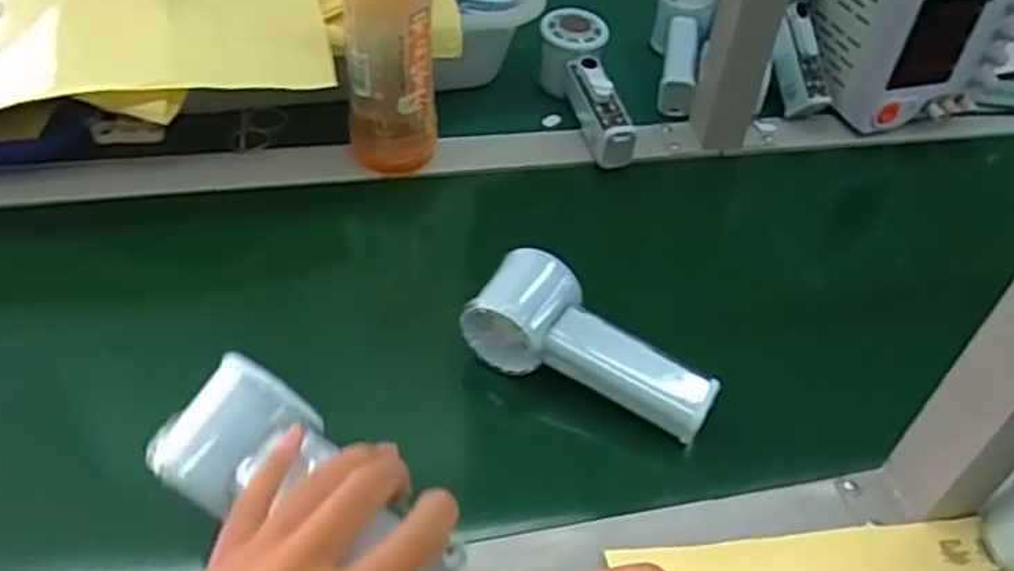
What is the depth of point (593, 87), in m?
0.664
